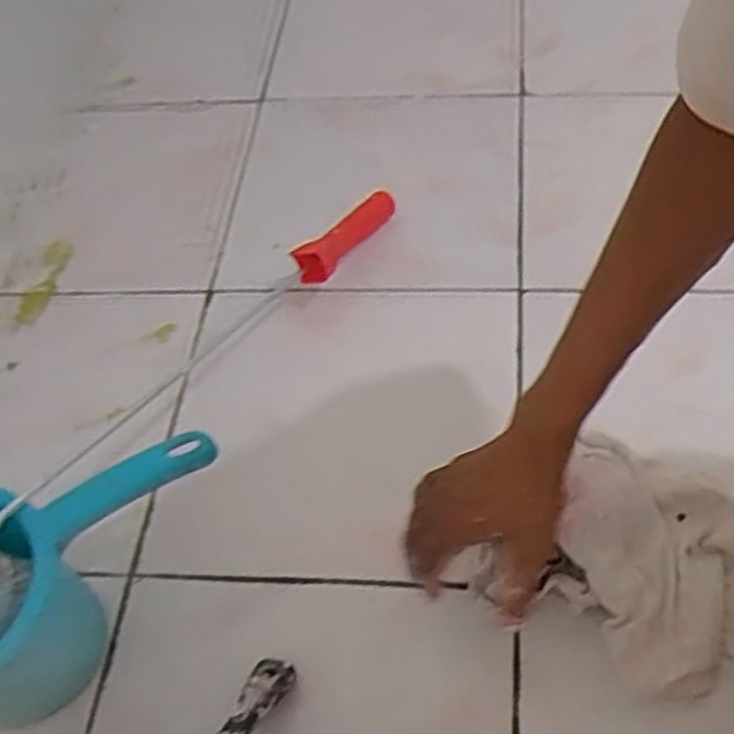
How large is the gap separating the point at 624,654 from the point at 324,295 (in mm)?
435

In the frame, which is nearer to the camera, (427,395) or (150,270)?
(427,395)

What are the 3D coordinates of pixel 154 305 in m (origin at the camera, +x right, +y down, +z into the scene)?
(-0.203, -0.056, 0.816)

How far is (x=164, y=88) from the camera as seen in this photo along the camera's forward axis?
3.458 ft

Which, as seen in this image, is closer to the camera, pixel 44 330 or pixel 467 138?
pixel 44 330

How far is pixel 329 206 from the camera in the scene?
2.880ft

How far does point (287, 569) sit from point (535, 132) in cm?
56.4

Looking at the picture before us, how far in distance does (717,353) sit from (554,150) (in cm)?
31.3

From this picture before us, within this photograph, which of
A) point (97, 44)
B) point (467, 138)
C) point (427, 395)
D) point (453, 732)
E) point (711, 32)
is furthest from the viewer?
point (97, 44)

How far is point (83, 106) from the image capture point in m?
1.049

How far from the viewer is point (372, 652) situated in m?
0.563

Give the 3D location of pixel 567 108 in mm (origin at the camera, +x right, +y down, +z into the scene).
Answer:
(232, -292, 944)

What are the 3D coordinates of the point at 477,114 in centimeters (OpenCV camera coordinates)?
(12.7, -28.0, 93.6)

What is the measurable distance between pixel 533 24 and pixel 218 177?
455mm

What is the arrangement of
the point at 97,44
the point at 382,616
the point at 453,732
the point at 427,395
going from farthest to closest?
the point at 97,44
the point at 427,395
the point at 382,616
the point at 453,732

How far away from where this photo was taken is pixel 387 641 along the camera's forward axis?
1.855 feet

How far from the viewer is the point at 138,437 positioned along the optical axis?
736 millimetres

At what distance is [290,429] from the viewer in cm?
69.4

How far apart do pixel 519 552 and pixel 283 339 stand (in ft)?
1.221

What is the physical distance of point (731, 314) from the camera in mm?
720

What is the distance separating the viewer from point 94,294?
829mm

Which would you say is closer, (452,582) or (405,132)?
(452,582)

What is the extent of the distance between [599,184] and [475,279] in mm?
193
